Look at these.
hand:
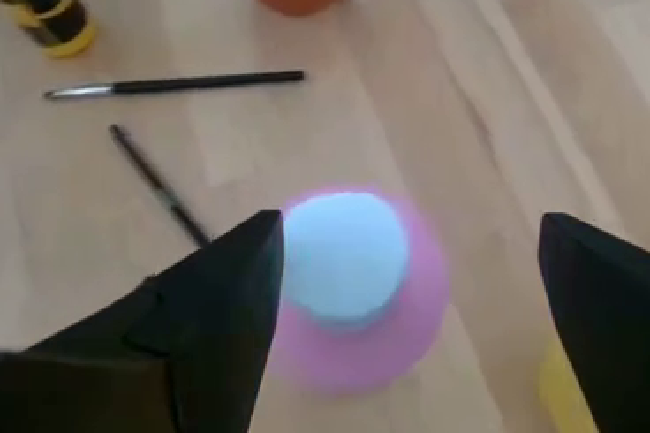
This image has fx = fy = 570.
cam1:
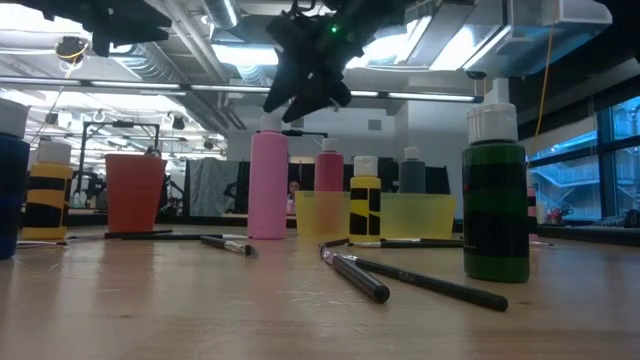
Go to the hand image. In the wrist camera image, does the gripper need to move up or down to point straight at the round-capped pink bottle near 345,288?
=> down
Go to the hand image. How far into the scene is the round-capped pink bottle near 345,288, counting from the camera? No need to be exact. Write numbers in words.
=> eleven centimetres
